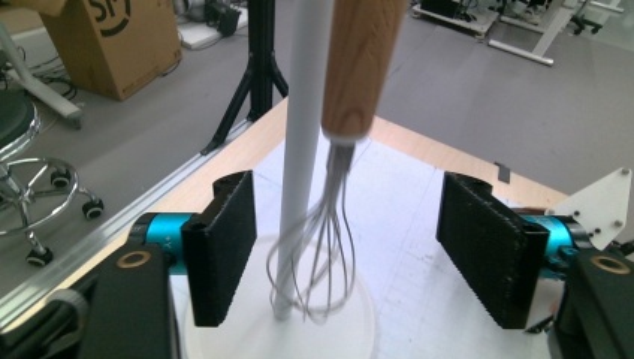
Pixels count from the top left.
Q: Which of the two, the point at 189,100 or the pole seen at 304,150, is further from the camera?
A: the point at 189,100
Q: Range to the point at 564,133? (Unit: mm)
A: 1833 mm
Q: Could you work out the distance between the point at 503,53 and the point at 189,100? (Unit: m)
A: 2.371 m
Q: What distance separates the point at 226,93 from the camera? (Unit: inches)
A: 68.3 in
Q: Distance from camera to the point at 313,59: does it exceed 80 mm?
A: yes
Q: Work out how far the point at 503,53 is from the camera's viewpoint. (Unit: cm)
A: 253.6 cm
